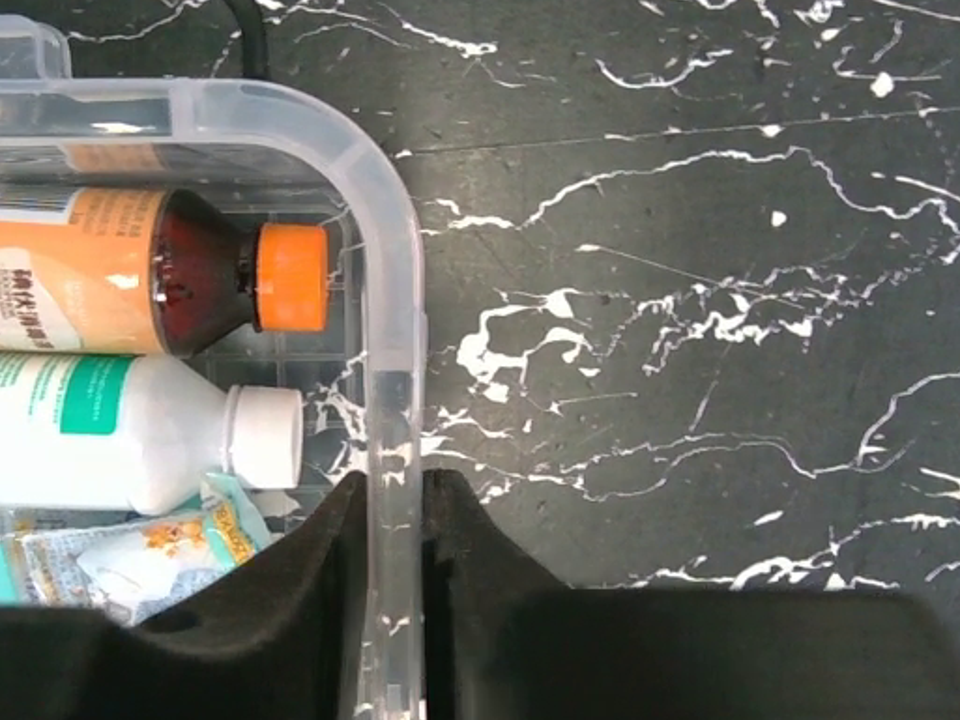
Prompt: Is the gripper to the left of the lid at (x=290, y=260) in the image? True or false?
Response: false

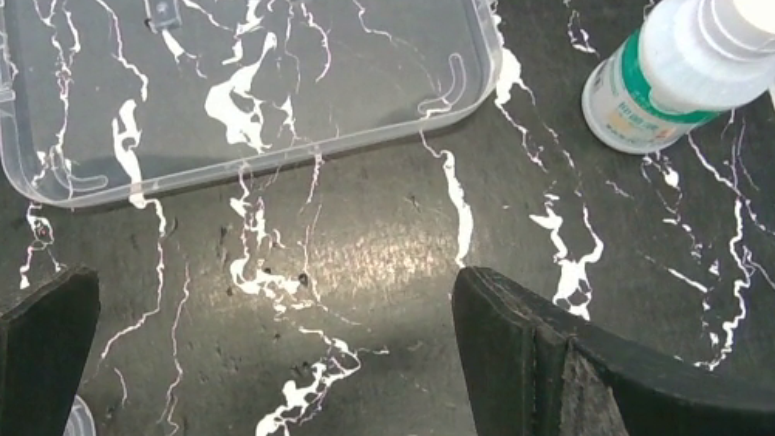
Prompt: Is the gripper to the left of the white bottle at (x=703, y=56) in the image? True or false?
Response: true

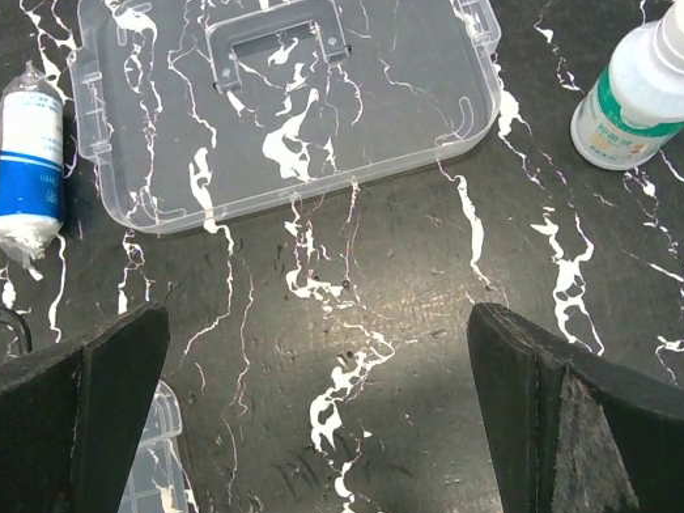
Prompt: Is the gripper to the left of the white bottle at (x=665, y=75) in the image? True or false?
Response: true

